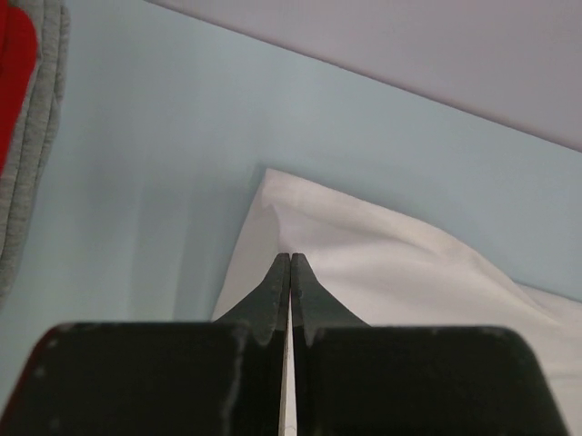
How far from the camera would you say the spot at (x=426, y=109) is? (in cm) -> Approx. 26.8cm
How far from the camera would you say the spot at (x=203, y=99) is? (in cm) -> Approx. 20.6cm
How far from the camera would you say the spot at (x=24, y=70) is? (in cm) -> Approx. 15.8cm
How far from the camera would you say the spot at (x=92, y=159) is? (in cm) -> Approx. 18.4cm
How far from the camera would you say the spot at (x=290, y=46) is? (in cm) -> Approx. 23.0cm
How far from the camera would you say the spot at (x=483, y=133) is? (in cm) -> Approx. 29.1cm
